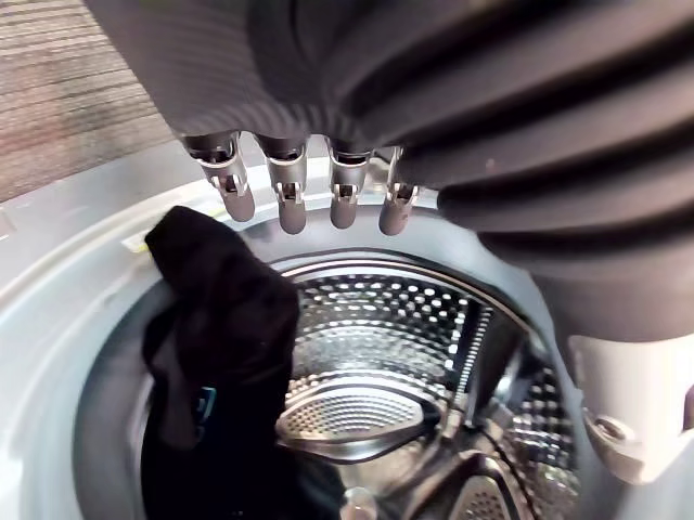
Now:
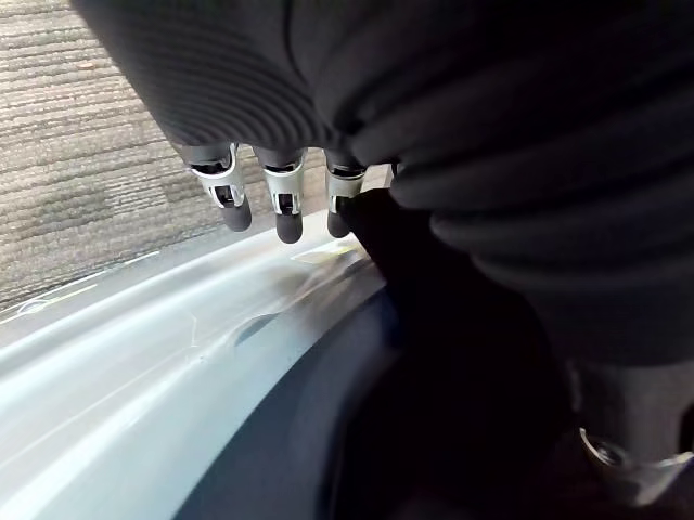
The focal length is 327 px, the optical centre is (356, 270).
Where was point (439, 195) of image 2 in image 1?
on the gripper
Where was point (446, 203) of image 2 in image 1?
on the gripper
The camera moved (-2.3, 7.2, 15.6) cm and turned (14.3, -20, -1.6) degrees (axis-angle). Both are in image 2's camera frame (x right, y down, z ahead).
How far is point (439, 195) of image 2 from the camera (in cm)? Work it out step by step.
In image 1: it moves with the camera, so can't triangulate
Estimated depth ≈ 6.7 cm
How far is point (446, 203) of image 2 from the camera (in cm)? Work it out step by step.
In image 1: it moves with the camera, so can't triangulate
Estimated depth ≈ 6.7 cm
